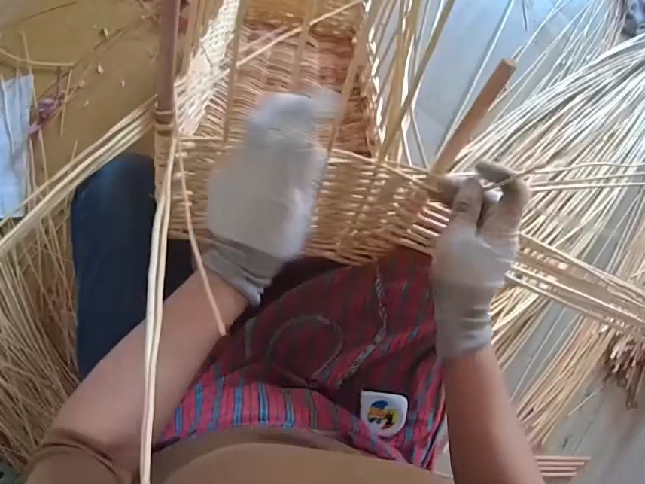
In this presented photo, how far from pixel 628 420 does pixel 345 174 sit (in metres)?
1.142

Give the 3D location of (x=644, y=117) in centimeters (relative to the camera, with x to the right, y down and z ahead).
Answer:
(91.5, -37.5, 106.8)

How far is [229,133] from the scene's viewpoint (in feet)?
1.373

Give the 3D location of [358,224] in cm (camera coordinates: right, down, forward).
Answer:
(4.1, -2.0, 52.5)

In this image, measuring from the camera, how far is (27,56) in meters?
0.815

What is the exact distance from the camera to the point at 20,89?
2.612 feet

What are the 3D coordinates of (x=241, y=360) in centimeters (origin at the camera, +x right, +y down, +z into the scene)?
(-10.0, 14.3, 54.9)

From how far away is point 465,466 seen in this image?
1.270 ft

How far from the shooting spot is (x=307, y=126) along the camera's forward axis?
1.110ft

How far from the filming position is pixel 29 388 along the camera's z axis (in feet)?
2.323

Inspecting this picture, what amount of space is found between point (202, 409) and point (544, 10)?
1.256 metres

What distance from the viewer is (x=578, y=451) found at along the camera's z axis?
0.984 meters

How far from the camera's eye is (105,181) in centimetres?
45.9

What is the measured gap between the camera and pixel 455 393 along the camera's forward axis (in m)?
0.392
